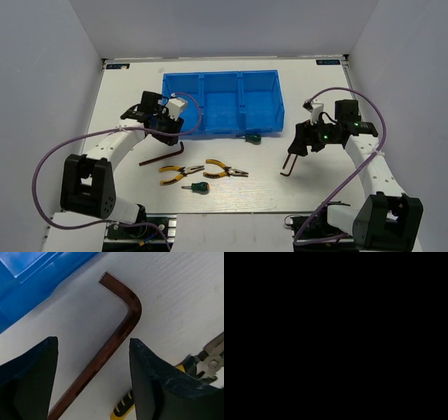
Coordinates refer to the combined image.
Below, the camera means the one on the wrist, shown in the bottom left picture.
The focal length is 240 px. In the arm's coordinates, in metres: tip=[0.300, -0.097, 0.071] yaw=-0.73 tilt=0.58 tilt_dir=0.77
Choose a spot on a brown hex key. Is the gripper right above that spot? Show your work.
Brown hex key: pixel (122, 332)
Going straight down, the gripper lands at: (92, 315)
Offset right in the image: about 0.025 m
Offset up in the image: about -0.013 m
Image right, in the arm's axes = (cos(yaw), sin(yaw)) = (cos(-0.73), sin(-0.73)) = (0.745, -0.667)
Image up, in the arm's axes = (-sin(yaw), cos(yaw)) = (0.667, 0.745)
Move = offset right * image right + offset up * image up = 0.025 * (0.745, -0.667) + (-0.013) * (0.667, 0.745) = (0.010, -0.026) m
Goal = tip + move = (0.300, -0.097) + (0.010, -0.026) = (0.310, -0.123) m
Length of the move = sqrt(0.010^2 + (-0.026)^2) = 0.028 m
Lined up (within 0.02 m)? 0.028 >= 0.02, so no
